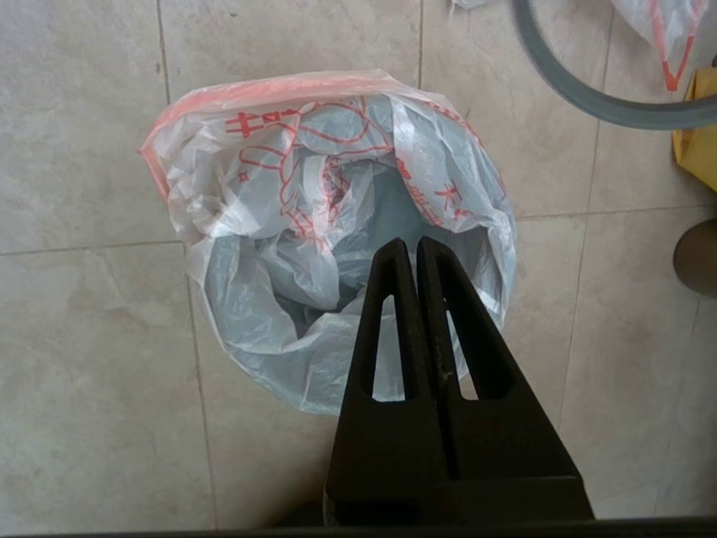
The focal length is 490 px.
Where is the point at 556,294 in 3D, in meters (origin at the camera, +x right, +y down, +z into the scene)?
(0.332, 0.042, 0.798)

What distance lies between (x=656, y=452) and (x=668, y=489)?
12.7cm

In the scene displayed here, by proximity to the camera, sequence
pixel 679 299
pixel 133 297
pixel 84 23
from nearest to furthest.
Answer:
pixel 84 23 < pixel 133 297 < pixel 679 299

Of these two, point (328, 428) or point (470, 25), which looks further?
point (328, 428)

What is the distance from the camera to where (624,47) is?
689 mm

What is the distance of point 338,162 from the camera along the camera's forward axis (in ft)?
1.336

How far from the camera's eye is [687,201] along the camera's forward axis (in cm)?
81.0

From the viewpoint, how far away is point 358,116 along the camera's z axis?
0.335 m

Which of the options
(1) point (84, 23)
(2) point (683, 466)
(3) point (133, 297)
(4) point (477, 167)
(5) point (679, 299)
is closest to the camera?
(4) point (477, 167)

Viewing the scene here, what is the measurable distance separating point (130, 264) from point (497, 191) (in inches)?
17.22

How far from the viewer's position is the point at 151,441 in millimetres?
650

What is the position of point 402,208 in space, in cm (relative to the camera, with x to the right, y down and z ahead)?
(4.6, -6.2, 49.7)

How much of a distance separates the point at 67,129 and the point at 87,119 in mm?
23

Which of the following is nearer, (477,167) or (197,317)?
(477,167)

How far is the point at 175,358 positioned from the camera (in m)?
0.630

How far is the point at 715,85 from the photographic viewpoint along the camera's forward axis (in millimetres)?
701

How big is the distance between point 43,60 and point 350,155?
0.387 meters

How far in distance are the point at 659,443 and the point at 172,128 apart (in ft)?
3.576

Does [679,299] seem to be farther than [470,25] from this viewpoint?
Yes

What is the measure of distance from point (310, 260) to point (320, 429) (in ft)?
1.249

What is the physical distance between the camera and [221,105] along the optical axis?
350 millimetres

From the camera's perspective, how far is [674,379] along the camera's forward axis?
930 mm

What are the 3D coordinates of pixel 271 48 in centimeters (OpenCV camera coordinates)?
(-10.2, -25.7, 56.9)
